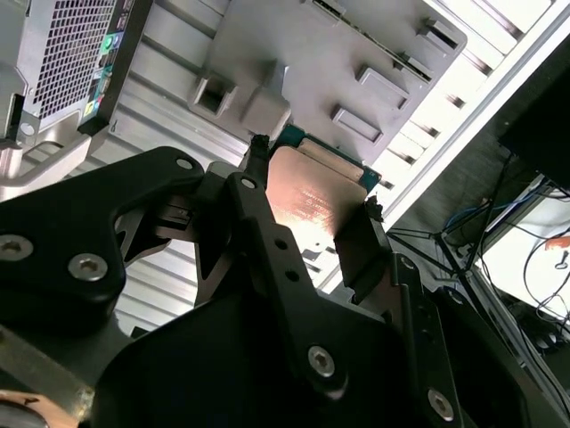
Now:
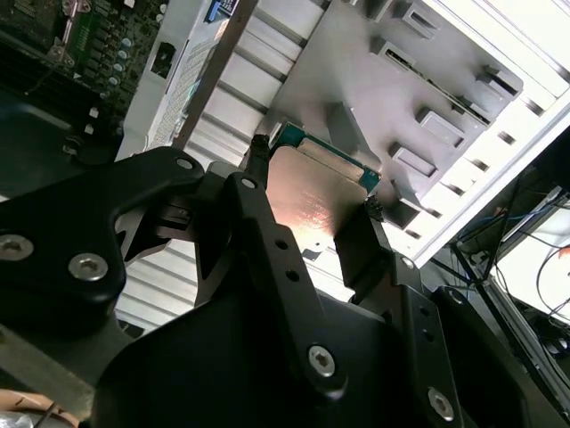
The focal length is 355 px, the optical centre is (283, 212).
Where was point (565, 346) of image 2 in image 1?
[555, 340]
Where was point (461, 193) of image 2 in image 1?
[412, 161]
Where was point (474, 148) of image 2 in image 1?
[421, 111]
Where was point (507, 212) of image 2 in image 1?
[491, 202]
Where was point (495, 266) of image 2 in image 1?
[480, 257]
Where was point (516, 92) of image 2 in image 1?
[456, 45]
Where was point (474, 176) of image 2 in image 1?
[424, 143]
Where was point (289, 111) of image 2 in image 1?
[223, 71]
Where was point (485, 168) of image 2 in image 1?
[436, 134]
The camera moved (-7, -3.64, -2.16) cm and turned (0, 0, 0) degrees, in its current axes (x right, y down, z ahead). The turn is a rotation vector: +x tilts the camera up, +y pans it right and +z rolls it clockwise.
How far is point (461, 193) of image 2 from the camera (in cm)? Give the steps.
In image 1: (412, 161)
Lens distortion: small
Corrected for the turn = (412, 161) rotated by (0, 0, 0) degrees = (412, 161)
Parallax in x = 412 - 461 = -49 px
Pixels from centre = 412 - 283 = 129 px
Depth = (focal length × move right - pixels from centre × move ahead) / parallax = (355 × (-7) - 129 × (-2.16)) / (-49) = (-2485 - (-278.64)) / (-49) = -2206.36 / (-49) = 45.0 cm
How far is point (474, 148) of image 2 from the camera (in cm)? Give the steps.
In image 1: (421, 111)
Lens distortion: small
Corrected for the turn = (421, 111) rotated by (0, 0, 0) degrees = (421, 111)
Parallax in x = 421 - 474 = -53 px
Pixels from centre = 421 - 283 = 138 px
Depth = (focal length × move right - pixels from centre × move ahead) / parallax = (355 × (-7) - 138 × (-2.16)) / (-53) = (-2485 - (-298.08)) / (-53) = -2186.92 / (-53) = 41.3 cm
